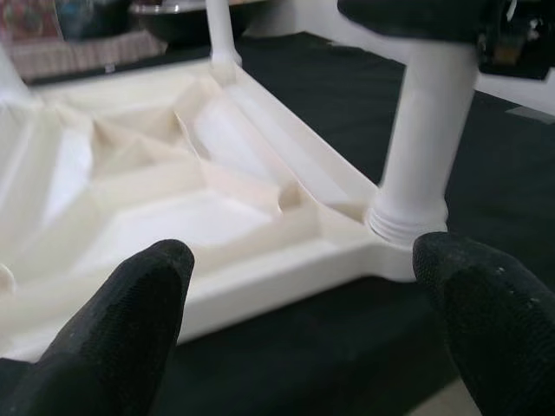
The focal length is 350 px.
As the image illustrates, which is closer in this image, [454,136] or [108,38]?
[454,136]

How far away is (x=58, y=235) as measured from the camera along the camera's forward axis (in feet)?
0.88

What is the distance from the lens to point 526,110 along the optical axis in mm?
474

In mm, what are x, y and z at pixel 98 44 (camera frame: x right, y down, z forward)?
(-449, -406, 841)

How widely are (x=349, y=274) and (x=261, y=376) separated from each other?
87 mm

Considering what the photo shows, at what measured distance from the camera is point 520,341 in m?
0.06

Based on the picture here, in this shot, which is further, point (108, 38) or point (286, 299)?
point (108, 38)

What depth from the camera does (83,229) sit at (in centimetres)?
28.7

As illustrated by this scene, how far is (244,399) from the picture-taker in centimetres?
18.8

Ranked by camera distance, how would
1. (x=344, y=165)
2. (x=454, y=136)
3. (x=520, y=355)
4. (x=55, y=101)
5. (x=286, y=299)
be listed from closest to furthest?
(x=520, y=355), (x=454, y=136), (x=286, y=299), (x=344, y=165), (x=55, y=101)

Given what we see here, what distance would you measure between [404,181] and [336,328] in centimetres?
9.9

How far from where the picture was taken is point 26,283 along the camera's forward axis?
232 millimetres

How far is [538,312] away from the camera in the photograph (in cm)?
6.1

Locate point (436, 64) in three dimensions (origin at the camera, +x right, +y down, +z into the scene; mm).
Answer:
(75, -72, 171)

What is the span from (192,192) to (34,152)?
0.21 meters

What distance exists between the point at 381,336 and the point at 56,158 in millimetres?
403

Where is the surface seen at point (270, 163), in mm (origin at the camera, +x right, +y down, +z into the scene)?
(-13, -47, 347)

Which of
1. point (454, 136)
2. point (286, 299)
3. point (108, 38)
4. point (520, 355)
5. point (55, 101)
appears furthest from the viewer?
point (108, 38)

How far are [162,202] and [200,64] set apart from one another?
322 mm

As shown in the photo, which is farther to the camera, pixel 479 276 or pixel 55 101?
pixel 55 101

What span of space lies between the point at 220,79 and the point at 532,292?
1.819ft

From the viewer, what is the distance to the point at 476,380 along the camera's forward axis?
7.4 centimetres

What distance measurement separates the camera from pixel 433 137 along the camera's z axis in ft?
0.63
